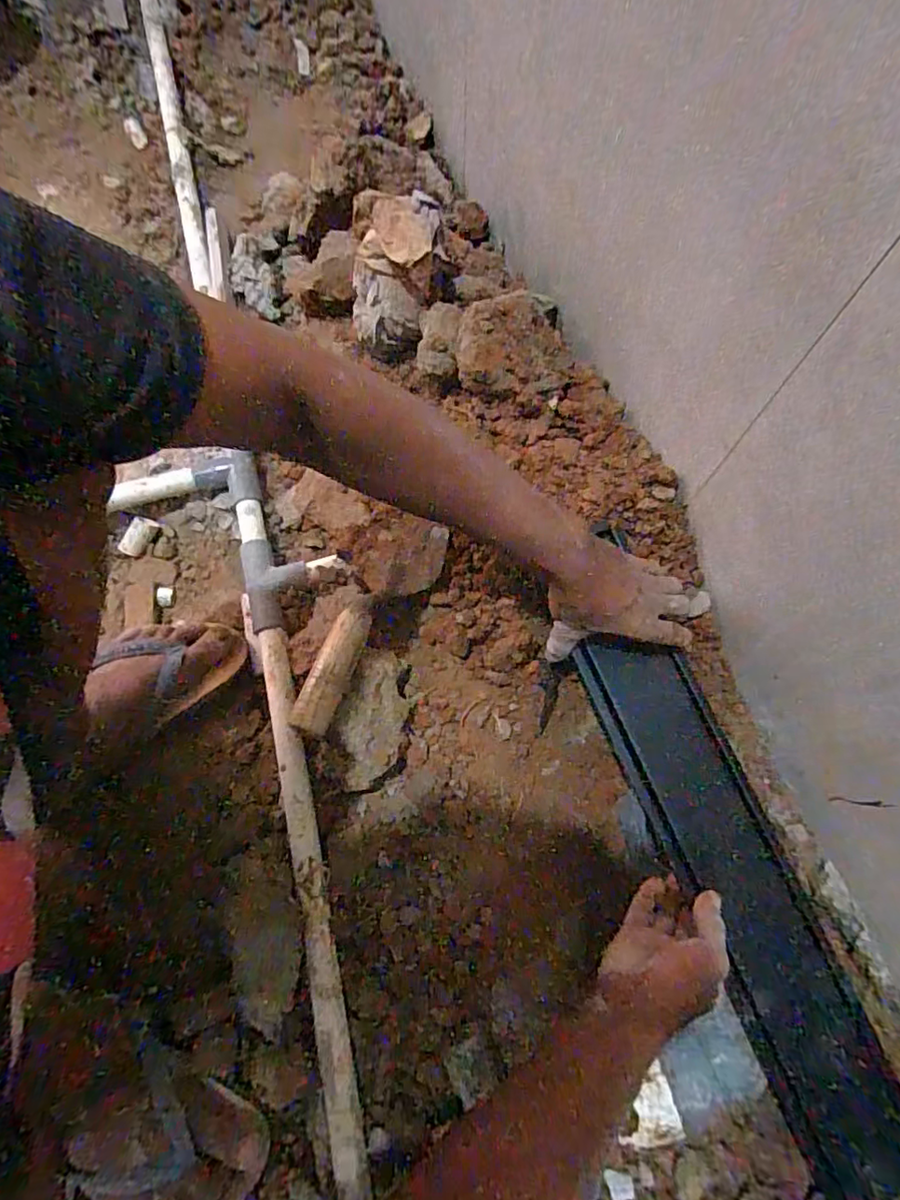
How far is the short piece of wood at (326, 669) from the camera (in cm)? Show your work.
Opposite edges: (365, 602), (303, 734)
True size ≈ 13.0 cm
Apparent size = √((365 - 303)² + (734 - 602)²) = 146 px
Focal length ≈ 580 px
Distance from the camera = focal length × true size / apparent size = 580 × 13.0 / 146 = 51.6 cm
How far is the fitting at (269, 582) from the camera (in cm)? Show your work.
Opposite edges: (258, 540), (258, 634)
True size ≈ 10.1 cm
Apparent size = 634 - 540 = 94 px
Distance from the camera = focal length × true size / apparent size = 580 × 10.1 / 94 = 62.3 cm
